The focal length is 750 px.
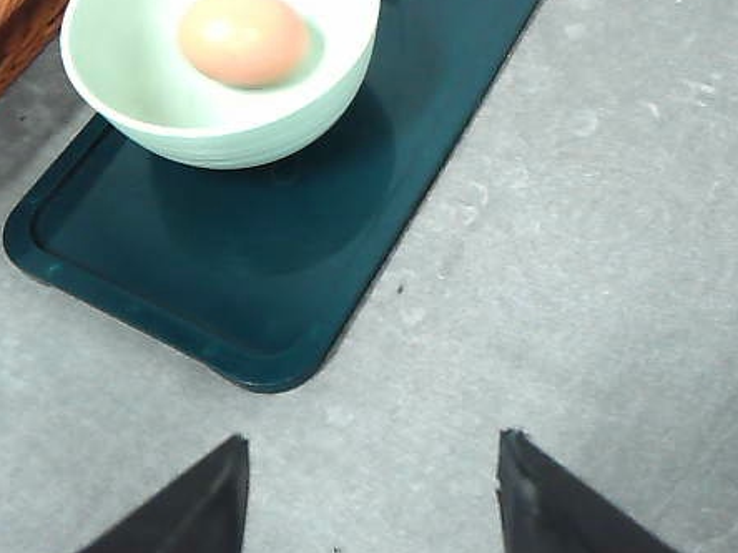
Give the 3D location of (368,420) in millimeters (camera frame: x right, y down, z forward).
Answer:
(0, 56, 291)

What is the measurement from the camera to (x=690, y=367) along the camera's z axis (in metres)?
0.288

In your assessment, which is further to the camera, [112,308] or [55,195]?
[55,195]

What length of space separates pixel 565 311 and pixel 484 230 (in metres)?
0.050

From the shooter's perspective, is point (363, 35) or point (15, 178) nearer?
point (363, 35)

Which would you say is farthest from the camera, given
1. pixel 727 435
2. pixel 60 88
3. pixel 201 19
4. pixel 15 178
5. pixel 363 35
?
pixel 60 88

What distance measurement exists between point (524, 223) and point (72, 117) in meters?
0.227

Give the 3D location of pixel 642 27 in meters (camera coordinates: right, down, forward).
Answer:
(0.132, -0.121, 0.366)

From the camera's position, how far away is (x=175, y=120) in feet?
1.112

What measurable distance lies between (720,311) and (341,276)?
152 millimetres

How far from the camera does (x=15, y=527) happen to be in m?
0.285

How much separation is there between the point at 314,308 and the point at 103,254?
100 mm

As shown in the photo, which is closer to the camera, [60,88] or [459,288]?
[459,288]

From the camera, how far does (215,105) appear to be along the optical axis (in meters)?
0.353

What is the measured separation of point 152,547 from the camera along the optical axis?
8.7 cm

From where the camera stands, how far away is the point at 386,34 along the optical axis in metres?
0.377

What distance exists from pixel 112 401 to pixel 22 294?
6.9cm

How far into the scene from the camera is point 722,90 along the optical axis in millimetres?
344

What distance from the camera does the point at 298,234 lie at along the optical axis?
328mm

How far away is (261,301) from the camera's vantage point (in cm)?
31.4

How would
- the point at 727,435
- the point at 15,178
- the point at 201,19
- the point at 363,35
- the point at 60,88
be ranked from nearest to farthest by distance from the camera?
the point at 727,435
the point at 363,35
the point at 201,19
the point at 15,178
the point at 60,88

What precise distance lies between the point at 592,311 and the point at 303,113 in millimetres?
139

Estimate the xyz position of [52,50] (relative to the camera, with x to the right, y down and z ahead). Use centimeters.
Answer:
(-16.6, -11.8, 39.6)
